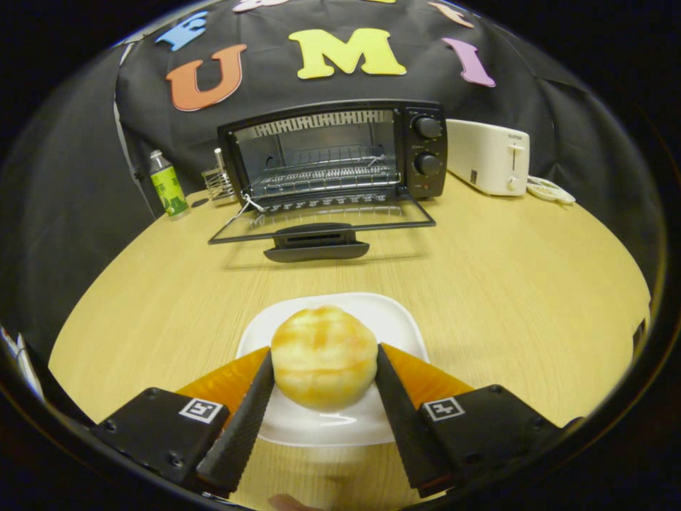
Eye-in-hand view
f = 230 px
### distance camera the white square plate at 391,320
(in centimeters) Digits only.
17.5

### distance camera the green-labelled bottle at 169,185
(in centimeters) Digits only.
40.3

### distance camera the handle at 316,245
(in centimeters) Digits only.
24.3

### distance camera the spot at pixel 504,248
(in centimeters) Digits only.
24.2

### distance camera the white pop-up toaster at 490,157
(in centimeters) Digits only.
31.6

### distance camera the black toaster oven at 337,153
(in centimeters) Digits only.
48.6

